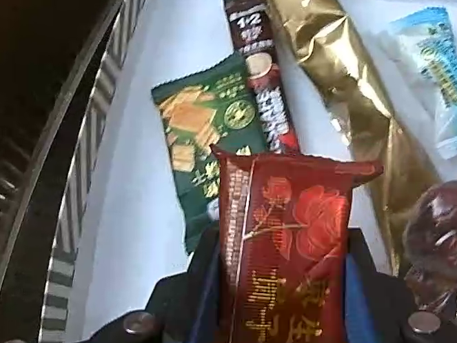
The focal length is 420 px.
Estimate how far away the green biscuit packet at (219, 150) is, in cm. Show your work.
True size ≈ 4.8 cm
Edge pixels: (170, 161), (266, 140)
Size in pixels = √((266 − 170)² + (161 − 140)²) = 98 px
Distance from the camera = focal length × true size / size in pixels = 420 × 4.8 / 98 = 20.6 cm
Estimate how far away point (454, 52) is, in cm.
19.7
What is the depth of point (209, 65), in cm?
22.9
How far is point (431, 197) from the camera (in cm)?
14.3
